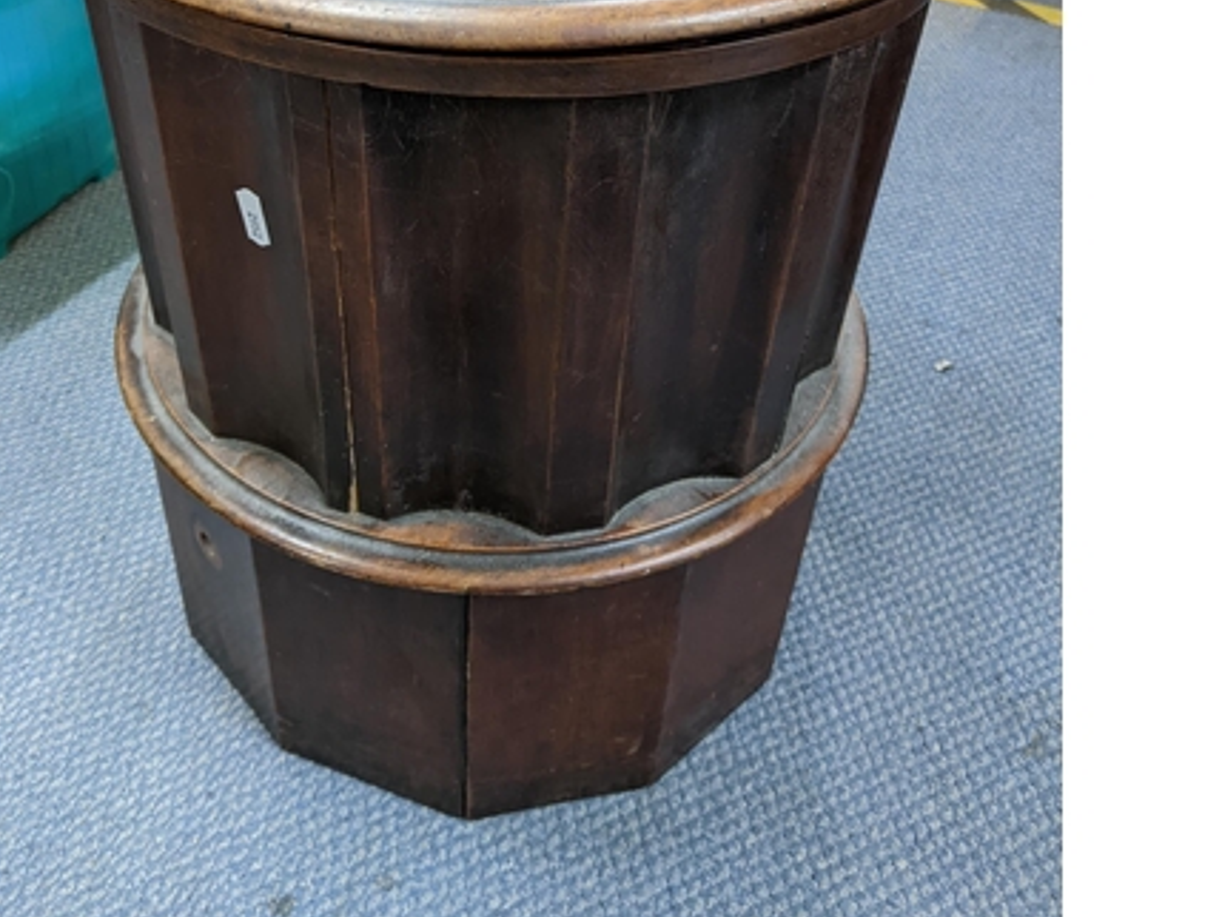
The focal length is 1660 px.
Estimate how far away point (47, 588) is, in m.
1.023
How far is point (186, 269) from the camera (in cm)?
77.8
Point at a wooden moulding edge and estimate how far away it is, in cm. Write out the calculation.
Pixel: (482, 562)
Edges: (158, 459), (813, 482)
Apparent span = √((813 - 158)² + (482 - 459)²) = 655 px
Real span ≈ 31.9 cm
Depth = focal length · real span / apparent span = 1660 · 31.9 / 655 = 80.8 cm
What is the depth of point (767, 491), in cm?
82.4
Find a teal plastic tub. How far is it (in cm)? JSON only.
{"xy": [41, 72], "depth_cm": 124.6}
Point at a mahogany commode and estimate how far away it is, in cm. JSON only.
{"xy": [502, 206], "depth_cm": 70.0}
